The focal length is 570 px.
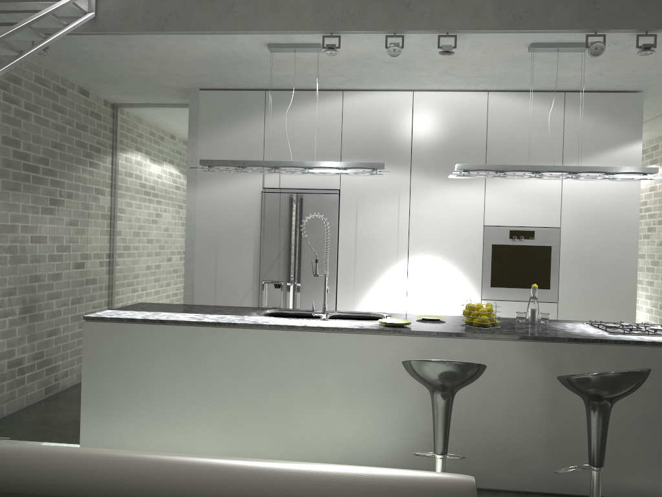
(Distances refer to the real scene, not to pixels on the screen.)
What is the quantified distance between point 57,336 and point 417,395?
3.66 metres

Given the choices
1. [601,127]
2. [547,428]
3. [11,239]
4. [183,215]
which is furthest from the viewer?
[183,215]

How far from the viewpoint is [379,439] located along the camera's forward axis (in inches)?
143

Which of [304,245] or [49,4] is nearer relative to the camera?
[49,4]

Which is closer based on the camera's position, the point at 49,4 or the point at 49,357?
the point at 49,4

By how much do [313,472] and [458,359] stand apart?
1.77 meters

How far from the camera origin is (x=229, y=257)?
5.65 metres

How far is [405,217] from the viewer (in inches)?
216

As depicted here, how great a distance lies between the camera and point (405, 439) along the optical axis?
3.60 m

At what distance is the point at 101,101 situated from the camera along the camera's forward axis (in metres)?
6.15

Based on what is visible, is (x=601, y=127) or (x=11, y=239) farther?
(x=601, y=127)

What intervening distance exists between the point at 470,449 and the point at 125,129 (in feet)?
16.3

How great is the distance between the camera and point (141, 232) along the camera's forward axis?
21.0ft

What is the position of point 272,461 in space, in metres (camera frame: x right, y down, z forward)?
(-0.21, 0.77, 2.07)

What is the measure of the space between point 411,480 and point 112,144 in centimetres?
557

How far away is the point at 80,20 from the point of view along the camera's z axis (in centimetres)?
400

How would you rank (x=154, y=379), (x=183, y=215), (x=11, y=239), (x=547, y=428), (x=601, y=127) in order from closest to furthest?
(x=547, y=428), (x=154, y=379), (x=11, y=239), (x=601, y=127), (x=183, y=215)

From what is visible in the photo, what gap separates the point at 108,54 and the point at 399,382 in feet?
11.5

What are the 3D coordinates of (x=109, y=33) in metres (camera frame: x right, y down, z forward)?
(-1.62, -1.57, 4.20)

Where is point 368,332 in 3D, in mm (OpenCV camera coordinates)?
(239, 534, 3629)

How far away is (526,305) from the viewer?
5377 mm

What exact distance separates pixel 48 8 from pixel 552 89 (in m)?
4.21

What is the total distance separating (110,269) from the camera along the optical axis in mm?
6440
